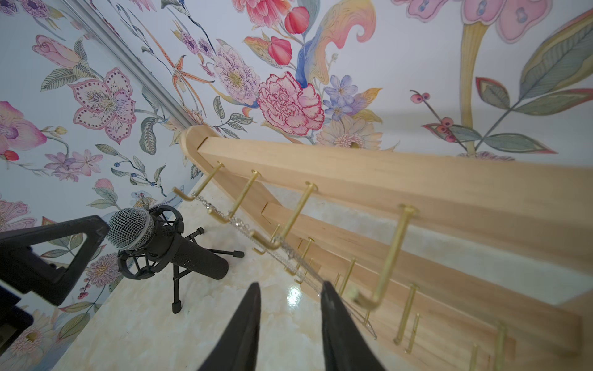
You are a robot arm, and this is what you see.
[request] A rangefinder aimed at the microphone at (145, 236) accidentally measured the tripod at (237, 254) instead. Is the resulting reading for the microphone at (145, 236) too low or too high?
[reply] too high
[request] Suppose the arm on whichever side of the frame is closer handles the microphone at (145, 236). Is that the right-side arm?
[reply] no
[request] Judging sizes from this photo as if everything were the same distance away, would you overestimate or underestimate the size of the tripod at (237, 254) relative to the microphone at (145, 236)?
[reply] underestimate
[request] To widen the gap between the tripod at (237, 254) and the microphone at (145, 236) by moving only the tripod at (237, 254), should it be shoved right or left in the image?
[reply] right
[request] Suppose the tripod at (237, 254) is slid to the right in the camera's view while the gripper stays still. Relative to the gripper, is the tripod at (237, 254) moving away from it or toward it?
[reply] toward it
